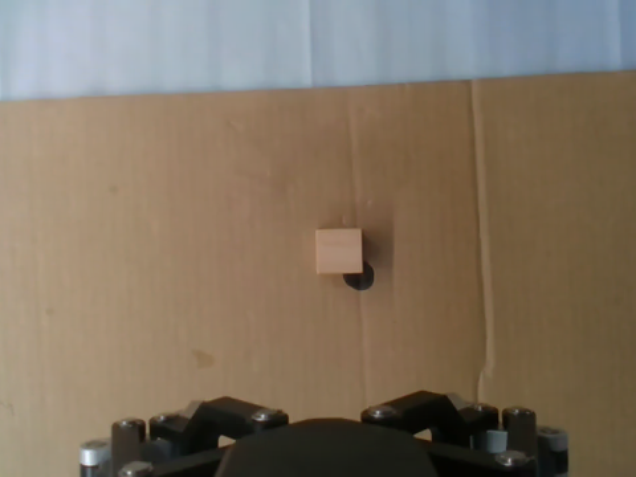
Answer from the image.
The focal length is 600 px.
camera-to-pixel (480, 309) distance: 0.41 meters
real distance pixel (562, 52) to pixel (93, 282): 0.36 meters
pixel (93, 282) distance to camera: 0.42 meters
